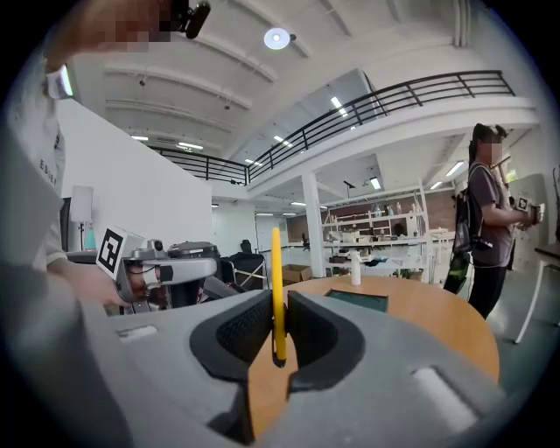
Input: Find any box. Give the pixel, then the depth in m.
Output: (358,299), 0.39 m
